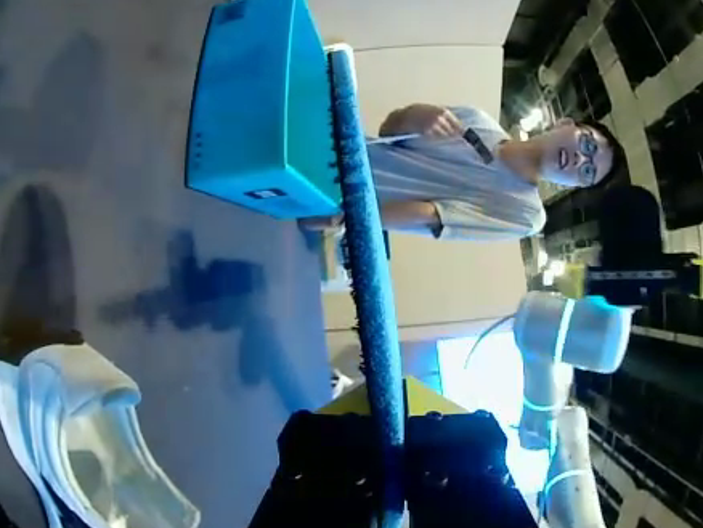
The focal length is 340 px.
Question: how far past the spot at 209,53 is the spot at 463,18, depth-wise
I need it in feet. Number only.
Answer: 4.4

Question: how far past the spot at 211,503 is the spot at 625,100, depth-wise
I need it in feet. Number only.
Answer: 8.5

Question: how far past the spot at 203,7 is the spot at 450,280, depth-wise
I need it in feet. Number only.
Answer: 6.4

Question: How far away does the spot at 665,153 sit from the point where this was shot in feet? Number only.
Answer: 8.3

Question: How far from the spot at 463,18 is the spot at 211,503 in feet? Number only.
Answer: 8.3

